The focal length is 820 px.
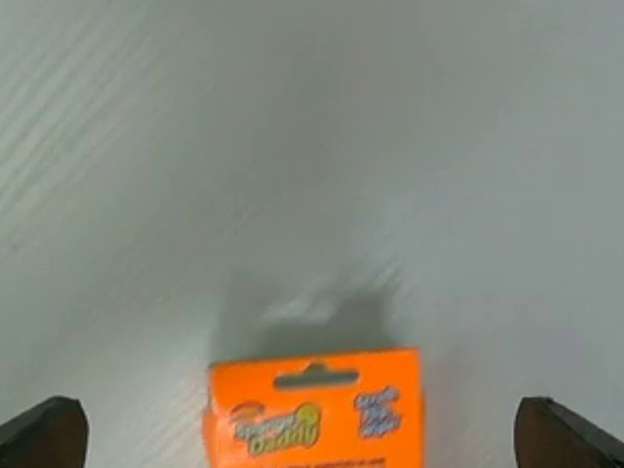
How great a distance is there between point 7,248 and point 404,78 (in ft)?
0.507

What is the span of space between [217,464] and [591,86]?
0.189 metres

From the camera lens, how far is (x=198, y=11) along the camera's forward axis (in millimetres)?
288

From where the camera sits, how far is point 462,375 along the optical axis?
1.022ft

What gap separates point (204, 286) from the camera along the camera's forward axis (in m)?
0.300

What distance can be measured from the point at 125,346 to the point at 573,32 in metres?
0.199

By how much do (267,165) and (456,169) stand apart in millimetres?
69

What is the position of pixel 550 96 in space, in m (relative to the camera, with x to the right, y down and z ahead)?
(0.087, -0.050, 0.300)

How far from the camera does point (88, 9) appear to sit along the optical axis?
28.5 centimetres

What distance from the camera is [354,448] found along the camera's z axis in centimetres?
26.2

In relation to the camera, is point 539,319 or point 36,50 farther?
point 539,319

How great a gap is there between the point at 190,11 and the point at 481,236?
0.132m

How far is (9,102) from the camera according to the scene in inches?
11.28

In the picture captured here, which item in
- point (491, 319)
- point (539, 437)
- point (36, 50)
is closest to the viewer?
point (539, 437)

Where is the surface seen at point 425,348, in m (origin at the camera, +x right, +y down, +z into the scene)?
(0.043, 0.044, 0.309)

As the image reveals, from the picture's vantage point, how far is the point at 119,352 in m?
0.301

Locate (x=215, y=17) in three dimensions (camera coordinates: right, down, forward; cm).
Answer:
(-3.3, -7.4, 28.8)

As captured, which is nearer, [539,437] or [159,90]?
[539,437]

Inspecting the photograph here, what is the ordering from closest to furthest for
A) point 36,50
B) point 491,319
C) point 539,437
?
point 539,437, point 36,50, point 491,319

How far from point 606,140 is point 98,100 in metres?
0.184

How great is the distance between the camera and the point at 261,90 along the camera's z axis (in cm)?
29.2

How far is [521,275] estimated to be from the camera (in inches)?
12.13

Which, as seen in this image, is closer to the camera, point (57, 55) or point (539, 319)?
point (57, 55)
